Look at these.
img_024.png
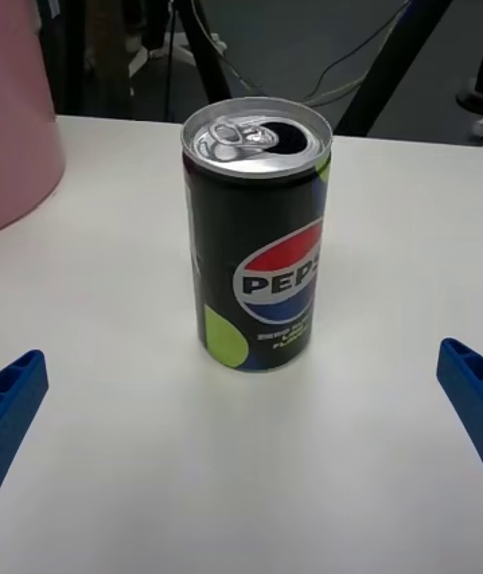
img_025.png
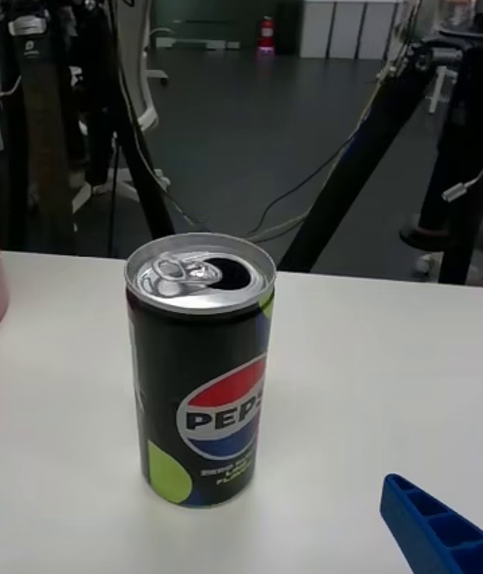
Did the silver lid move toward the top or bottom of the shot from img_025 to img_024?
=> Top
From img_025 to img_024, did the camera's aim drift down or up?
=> Down
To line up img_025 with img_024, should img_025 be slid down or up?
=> Up
